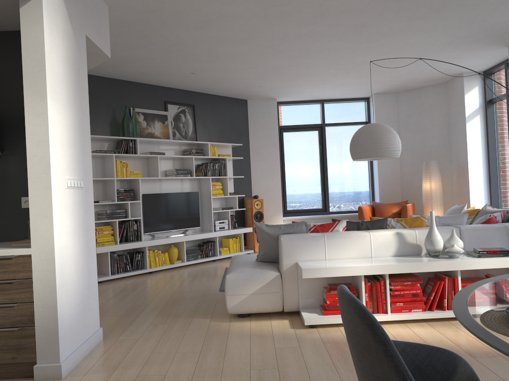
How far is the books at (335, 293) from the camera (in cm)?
379.5
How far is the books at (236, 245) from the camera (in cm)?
807.1
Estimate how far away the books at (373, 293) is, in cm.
375.5
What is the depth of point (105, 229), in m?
6.362
